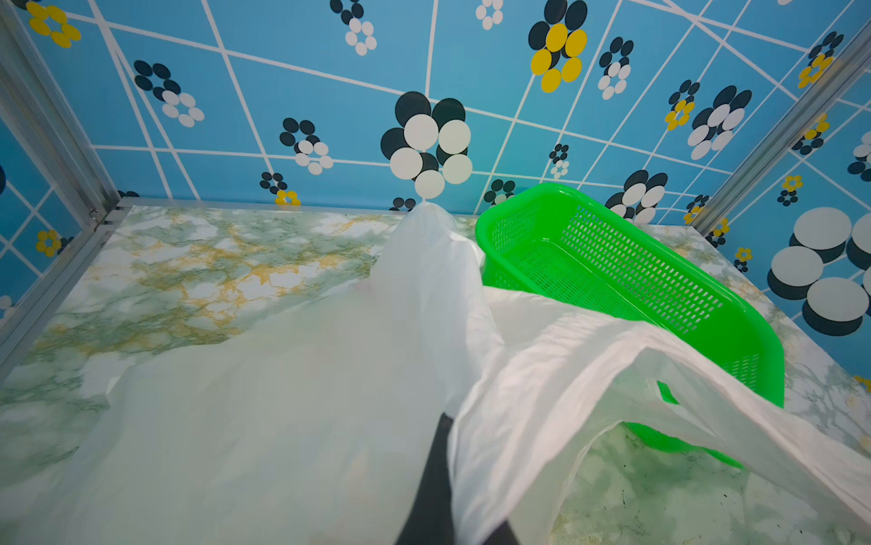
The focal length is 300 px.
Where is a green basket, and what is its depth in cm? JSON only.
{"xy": [564, 250], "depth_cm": 56.2}
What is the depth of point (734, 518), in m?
0.320
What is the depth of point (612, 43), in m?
0.464
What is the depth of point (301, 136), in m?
0.450
